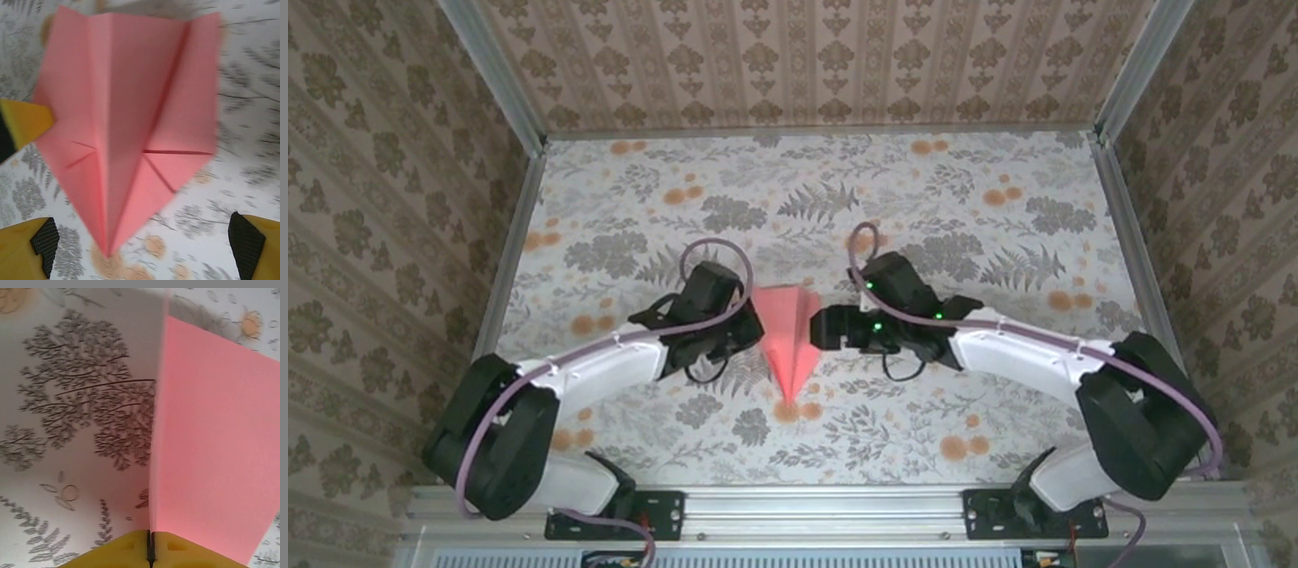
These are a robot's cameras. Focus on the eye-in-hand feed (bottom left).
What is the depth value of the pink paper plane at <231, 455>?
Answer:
Its depth is about 12.5 cm.
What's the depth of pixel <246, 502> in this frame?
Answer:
I'd say 13.2 cm.
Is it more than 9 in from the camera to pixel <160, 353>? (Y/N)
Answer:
N.
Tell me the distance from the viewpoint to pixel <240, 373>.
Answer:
Approximately 11.9 cm.
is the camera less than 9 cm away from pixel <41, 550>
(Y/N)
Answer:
N.
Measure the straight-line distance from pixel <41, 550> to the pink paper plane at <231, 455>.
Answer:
Estimated: 9.2 cm.
